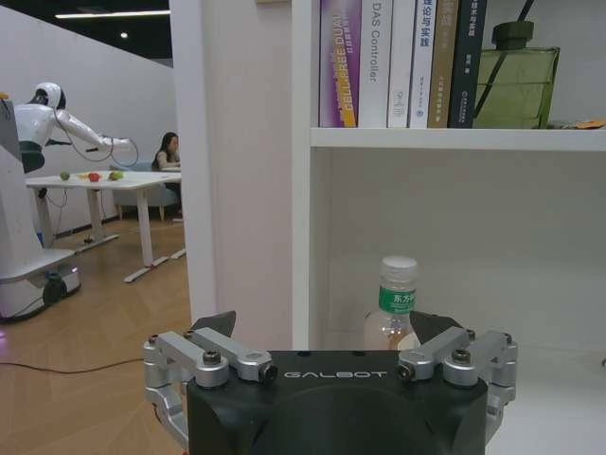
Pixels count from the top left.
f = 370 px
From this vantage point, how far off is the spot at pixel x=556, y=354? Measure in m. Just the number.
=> 0.597
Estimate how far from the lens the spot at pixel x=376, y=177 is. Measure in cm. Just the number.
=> 59.1
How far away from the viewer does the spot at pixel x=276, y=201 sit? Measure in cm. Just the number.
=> 63.8
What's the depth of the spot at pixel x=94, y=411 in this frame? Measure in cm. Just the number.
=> 151.6
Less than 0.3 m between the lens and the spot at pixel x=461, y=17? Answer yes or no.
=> no
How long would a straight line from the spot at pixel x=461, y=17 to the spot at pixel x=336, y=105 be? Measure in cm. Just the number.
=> 14.5
